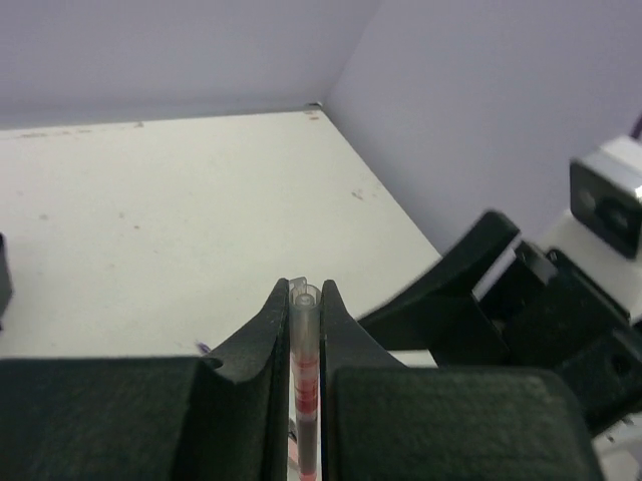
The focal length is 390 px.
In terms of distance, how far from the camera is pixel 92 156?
0.582 metres

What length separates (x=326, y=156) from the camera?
33.75 inches

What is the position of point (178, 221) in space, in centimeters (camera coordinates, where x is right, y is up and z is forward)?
(-22.3, 3.3, 58.4)

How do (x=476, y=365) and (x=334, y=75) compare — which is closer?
(x=476, y=365)

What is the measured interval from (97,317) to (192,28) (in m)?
0.466

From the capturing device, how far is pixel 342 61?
3.009ft

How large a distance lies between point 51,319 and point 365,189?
607mm

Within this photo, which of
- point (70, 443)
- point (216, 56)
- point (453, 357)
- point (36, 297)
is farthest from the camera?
point (216, 56)

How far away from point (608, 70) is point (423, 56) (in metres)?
0.330

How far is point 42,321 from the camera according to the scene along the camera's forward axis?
42.7 centimetres

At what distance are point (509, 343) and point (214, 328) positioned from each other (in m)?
0.399

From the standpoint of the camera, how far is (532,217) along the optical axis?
0.731 meters

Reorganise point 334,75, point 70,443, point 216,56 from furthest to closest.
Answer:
point 334,75 → point 216,56 → point 70,443

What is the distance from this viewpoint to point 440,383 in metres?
0.035

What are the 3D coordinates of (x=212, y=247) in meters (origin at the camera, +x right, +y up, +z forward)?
(-0.172, -0.005, 0.586)

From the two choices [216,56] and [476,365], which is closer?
[476,365]

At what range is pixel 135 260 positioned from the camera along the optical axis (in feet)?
1.703

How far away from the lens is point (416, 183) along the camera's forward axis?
2.899 ft

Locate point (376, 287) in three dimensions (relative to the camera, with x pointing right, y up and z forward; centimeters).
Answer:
(8.7, -7.7, 69.3)

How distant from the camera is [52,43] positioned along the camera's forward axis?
20.42 inches

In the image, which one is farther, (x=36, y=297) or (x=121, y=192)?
(x=121, y=192)

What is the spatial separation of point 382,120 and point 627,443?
72.3 centimetres

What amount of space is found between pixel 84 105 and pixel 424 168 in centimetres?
65.1
